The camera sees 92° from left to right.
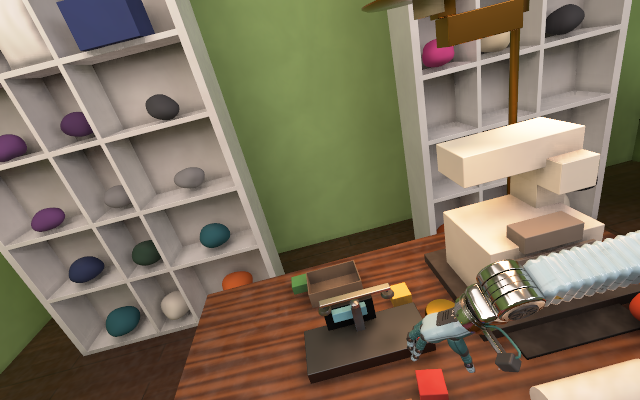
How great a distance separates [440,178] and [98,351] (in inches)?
97.45

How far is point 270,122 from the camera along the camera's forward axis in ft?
6.997

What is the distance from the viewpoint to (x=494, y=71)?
5.914 ft

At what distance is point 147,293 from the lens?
77.08 inches

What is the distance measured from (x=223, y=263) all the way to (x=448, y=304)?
66.34 inches

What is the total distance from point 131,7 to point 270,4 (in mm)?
834

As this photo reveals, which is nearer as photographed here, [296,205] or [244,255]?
[244,255]

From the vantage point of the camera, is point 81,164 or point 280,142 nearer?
point 81,164

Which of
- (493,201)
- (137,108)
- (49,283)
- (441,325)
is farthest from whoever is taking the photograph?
(49,283)

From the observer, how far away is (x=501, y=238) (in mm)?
656

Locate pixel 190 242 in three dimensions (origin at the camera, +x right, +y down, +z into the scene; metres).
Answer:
(-0.840, 0.276, 2.014)

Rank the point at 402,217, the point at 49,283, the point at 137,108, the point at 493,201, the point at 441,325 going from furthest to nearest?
1. the point at 402,217
2. the point at 49,283
3. the point at 137,108
4. the point at 493,201
5. the point at 441,325

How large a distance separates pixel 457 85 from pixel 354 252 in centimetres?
129.4

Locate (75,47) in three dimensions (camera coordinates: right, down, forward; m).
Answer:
(-1.159, -0.723, 1.472)

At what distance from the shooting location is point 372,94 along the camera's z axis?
213.6 centimetres

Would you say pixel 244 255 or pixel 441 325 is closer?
pixel 441 325

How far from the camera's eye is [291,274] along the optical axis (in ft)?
3.373

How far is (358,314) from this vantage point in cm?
70.2

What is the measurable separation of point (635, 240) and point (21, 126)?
7.836ft

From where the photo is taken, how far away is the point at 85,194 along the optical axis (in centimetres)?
165.2

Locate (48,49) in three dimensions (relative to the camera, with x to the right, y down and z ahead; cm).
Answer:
(-119.2, -66.1, 136.3)

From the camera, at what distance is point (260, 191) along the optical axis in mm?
2322

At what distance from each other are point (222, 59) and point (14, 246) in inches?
60.86
